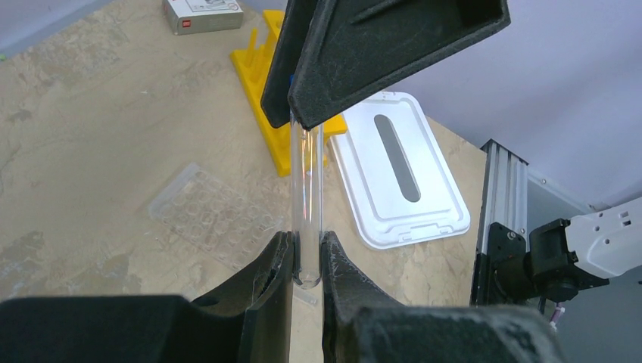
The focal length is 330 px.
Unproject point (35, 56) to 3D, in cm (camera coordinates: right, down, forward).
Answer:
(-37.5, -16.6, 41.7)

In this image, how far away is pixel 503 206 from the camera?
0.600 metres

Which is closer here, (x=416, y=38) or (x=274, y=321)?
(x=274, y=321)

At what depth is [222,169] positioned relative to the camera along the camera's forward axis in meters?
0.437

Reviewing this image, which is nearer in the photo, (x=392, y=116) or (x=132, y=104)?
(x=132, y=104)

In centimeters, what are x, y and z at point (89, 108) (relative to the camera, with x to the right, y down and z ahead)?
(-30.1, -9.7, 41.0)

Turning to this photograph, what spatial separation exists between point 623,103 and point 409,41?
0.626 metres

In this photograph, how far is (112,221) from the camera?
0.359 metres

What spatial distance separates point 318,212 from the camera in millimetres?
125

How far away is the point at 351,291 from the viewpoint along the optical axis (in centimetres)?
8.0

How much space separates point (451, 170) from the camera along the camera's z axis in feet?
1.978

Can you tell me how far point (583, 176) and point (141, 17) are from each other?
868 mm

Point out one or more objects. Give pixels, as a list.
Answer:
- yellow holed rack (261,76)
- clear tube (306,189)
- clear rack (212,212)

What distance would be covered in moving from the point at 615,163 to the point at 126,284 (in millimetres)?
820

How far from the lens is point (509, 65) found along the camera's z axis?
0.549 m

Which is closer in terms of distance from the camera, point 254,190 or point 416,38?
point 416,38

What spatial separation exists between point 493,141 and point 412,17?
0.655 meters

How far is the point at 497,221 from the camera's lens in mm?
576
